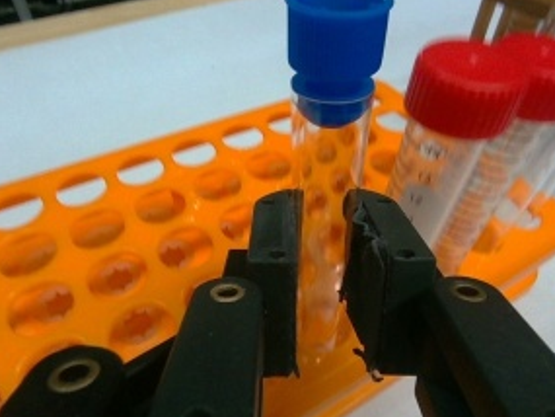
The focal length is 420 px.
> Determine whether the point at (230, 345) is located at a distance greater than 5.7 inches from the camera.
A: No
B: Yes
A
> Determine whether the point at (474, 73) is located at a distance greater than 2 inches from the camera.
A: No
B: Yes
B
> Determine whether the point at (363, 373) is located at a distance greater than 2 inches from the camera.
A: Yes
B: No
A
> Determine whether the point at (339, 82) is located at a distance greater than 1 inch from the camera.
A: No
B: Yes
B
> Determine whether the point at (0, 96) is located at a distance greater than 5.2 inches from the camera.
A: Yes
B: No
A
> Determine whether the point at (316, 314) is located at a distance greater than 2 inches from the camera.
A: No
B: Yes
B
